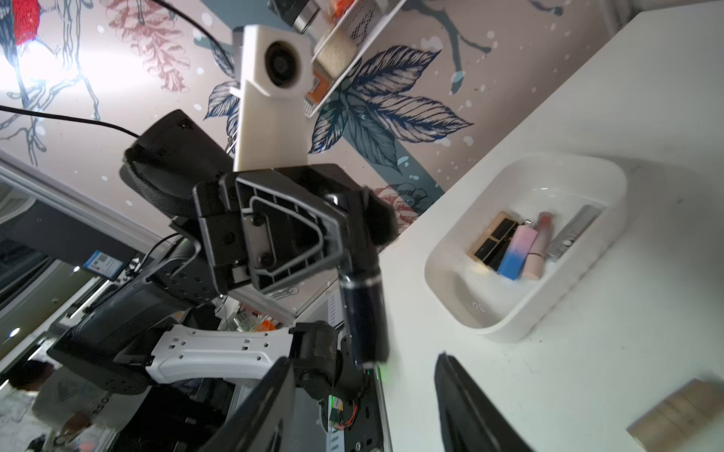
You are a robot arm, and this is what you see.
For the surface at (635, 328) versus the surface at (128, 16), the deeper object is the surface at (128, 16).
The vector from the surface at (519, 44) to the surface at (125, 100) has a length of seventy-nine centimetres.
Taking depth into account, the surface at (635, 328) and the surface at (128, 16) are eighty-one centimetres apart.
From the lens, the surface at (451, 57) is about fifty-two centimetres away.
